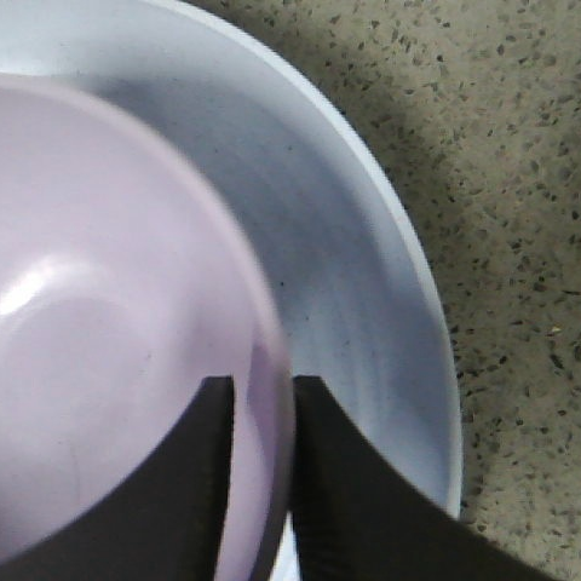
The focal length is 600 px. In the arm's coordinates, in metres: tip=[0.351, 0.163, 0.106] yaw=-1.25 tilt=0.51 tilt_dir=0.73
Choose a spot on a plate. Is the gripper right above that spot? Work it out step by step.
Plate: at (321, 214)
Spot straight below the gripper: (263, 421)
Gap right in the picture ~ 0.010 m
Gap up in the picture ~ 0.046 m
Picture right, in the arm's axes = (cos(yaw), sin(yaw)) = (cos(-1.25), sin(-1.25)) = (0.315, -0.949)
Picture up, in the arm's axes = (-sin(yaw), cos(yaw)) = (0.949, 0.315)
Move = gap right * picture right + gap up * picture up = 0.010 * (0.315, -0.949) + 0.046 * (0.949, 0.315) = (0.047, 0.005) m
New position = tip + move = (0.351, 0.163) + (0.047, 0.005) = (0.398, 0.168) m
Distance to move = sqrt(0.047**2 + 0.005**2) = 0.047 m
Lined up (within 0.02 m)? 0.047 >= 0.02, so no
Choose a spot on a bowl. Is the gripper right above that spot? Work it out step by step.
Bowl: at (68, 277)
Spot straight below the gripper: (263, 421)
Gap right in the picture ~ -0.068 m
Gap up in the picture ~ 0.033 m
Picture right, in the arm's axes = (cos(yaw), sin(yaw)) = (cos(-1.25), sin(-1.25)) = (0.315, -0.949)
Picture up, in the arm's axes = (-sin(yaw), cos(yaw)) = (0.949, 0.315)
Move = gap right * picture right + gap up * picture up = -0.068 * (0.315, -0.949) + 0.033 * (0.949, 0.315) = (0.010, 0.075) m
New position = tip + move = (0.351, 0.163) + (0.010, 0.075) = (0.361, 0.238) m
Distance to move = sqrt(0.010**2 + 0.075**2) = 0.076 m
Lined up (within 0.02 m)? 0.076 >= 0.02, so no
